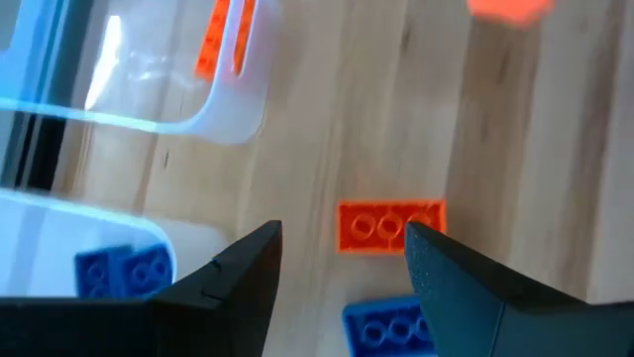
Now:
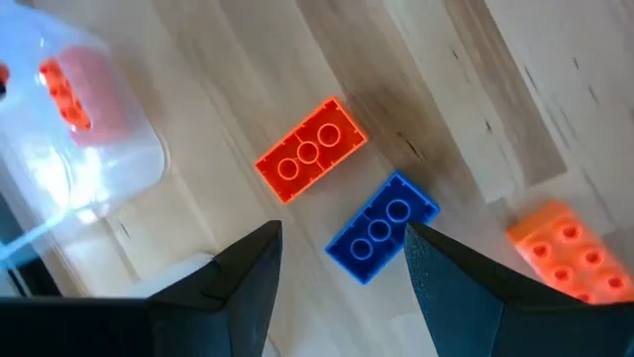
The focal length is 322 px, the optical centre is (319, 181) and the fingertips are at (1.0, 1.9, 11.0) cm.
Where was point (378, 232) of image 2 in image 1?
[397, 331]
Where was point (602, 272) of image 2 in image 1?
out of view
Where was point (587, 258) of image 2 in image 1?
out of view
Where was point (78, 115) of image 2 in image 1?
[217, 50]
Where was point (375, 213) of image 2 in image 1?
[406, 315]
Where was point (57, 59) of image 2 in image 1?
out of view
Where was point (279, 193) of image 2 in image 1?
[340, 240]
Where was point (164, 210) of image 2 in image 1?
[217, 172]
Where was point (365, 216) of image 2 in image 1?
[396, 312]
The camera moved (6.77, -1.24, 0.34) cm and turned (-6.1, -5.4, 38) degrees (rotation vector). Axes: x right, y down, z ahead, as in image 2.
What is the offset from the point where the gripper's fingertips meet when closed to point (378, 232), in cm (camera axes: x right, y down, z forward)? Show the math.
In image 1: (397, 331)
Lens distortion: small
With the camera's turn undone = (397, 331) rotated by (6.1, 5.4, -38) degrees = (491, 210)
Shift in x = 491 − 378 = 113 px
Pixels from centre = 491 − 319 = 172 px
Depth = (focal length × move right − pixels from centre × move ahead) ÷ shift = (322 × 6.77 − 172 × 0.34) ÷ 113 = (2179.94 − 58.48) ÷ 113 = 2121.46 ÷ 113 = 18.8 cm
Right of the camera = (x − centre x) × depth ÷ focal length = (378 − 319) × 18.8 ÷ 322 = 3.4 cm
Down from the camera = (y − centre y) × depth ÷ focal length = (232 − 181) × 18.8 ÷ 322 = 3.0 cm
From the fingertips = (right, down, depth) − fingertips = (3.4, 3.0, 18.8) − (1.0, 1.9, 11.0) = (2.4, 1.1, 7.8) cm
Between the fingers? no
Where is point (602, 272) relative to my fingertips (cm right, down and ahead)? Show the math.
In image 1: out of view, so can't triangulate
Depth by eye ≈ 15.7 cm
Right of the camera ≈ 14.0 cm
Down from the camera ≈ 4.5 cm
From the fingertips = (right, down, depth) − fingertips = (14.0, 4.5, 15.7) − (1.0, 1.9, 11.0) = (13.0, 2.6, 4.7) cm
Between the fingers? no
